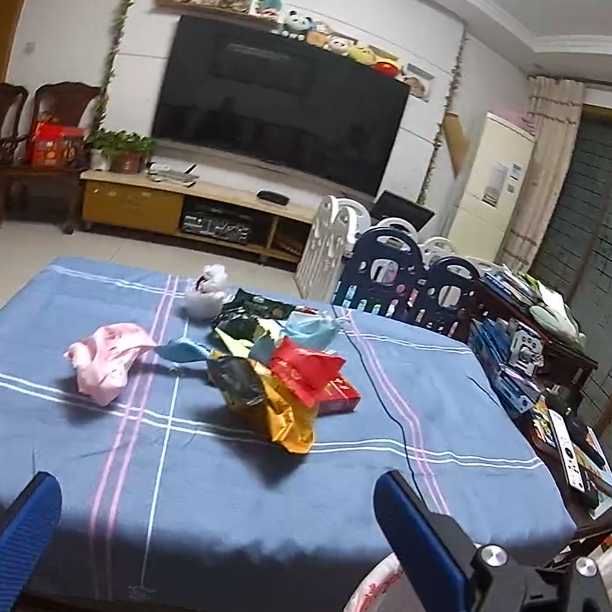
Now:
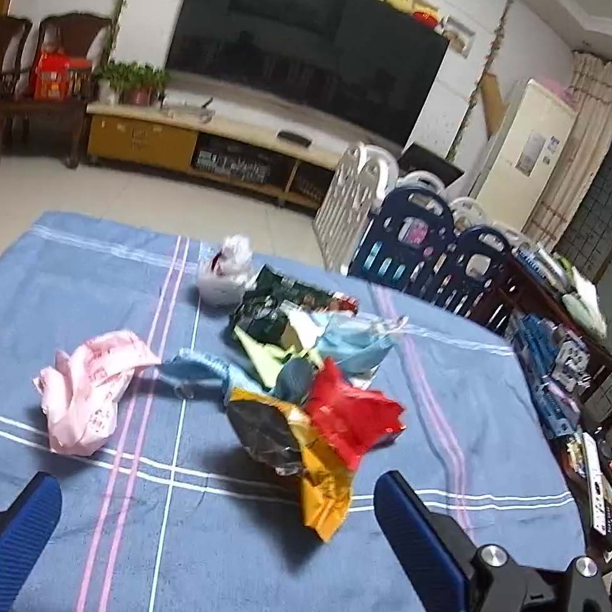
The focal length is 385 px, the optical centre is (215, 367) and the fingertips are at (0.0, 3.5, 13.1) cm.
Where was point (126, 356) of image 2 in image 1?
[133, 339]
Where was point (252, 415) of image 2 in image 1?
[227, 368]
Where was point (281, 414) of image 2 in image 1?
[248, 365]
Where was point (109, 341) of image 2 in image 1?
[120, 328]
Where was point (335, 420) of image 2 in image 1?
[291, 370]
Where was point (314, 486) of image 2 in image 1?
[278, 414]
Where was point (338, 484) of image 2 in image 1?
[296, 412]
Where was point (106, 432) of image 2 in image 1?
[120, 383]
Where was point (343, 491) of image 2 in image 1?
[301, 418]
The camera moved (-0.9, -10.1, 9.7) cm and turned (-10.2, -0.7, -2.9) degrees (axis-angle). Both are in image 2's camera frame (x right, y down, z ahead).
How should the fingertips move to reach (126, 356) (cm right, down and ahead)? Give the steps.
Match in image 1: (133, 339)
Lens distortion: small
Without the rotation = (133, 339) rotated by (10.2, 0.7, 2.9) degrees = (139, 264)
Shift in y = 264 - 356 = -92 px
Pixels from centre = 264 - 367 = -103 px
Depth = (focal length * move down - pixels from centre * move ahead) / shift = (385 * (-10.1) - (-103) * 9.7) / (-92) = (-3888.5 - (-999.1)) / (-92) = -2889.4 / (-92) = 31.4 cm
Right of the camera = (x - centre x) * depth / focal length = (126 - 215) * 31.4 / 385 = -7.3 cm
Down from the camera = (y - centre y) * depth / focal length = (356 - 367) * 31.4 / 385 = -0.9 cm
From the fingertips = (right, down, depth) - fingertips = (-7.3, -0.9, 31.4) - (0.0, 3.5, 13.1) = (-7.3, -4.4, 18.3) cm
Is that point where the fingertips would close? no
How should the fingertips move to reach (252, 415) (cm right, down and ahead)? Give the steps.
Match in image 1: (227, 368)
Lens distortion: small
Without the rotation = (227, 368) rotated by (10.2, 0.7, 2.9) degrees = (234, 300)
Shift in y = 300 - 415 = -115 px
Pixels from centre = 300 - 367 = -67 px
Depth = (focal length * move down - pixels from centre * move ahead) / shift = (385 * (-10.1) - (-67) * 9.7) / (-115) = (-3888.5 - (-649.9)) / (-115) = -3238.6 / (-115) = 28.2 cm
Right of the camera = (x - centre x) * depth / focal length = (252 - 215) * 28.2 / 385 = 2.7 cm
Down from the camera = (y - centre y) * depth / focal length = (415 - 367) * 28.2 / 385 = 3.5 cm
From the fingertips = (right, down, depth) - fingertips = (2.7, 3.5, 28.2) - (0.0, 3.5, 13.1) = (2.7, 0.0, 15.1) cm
Is that point where the fingertips would close? no
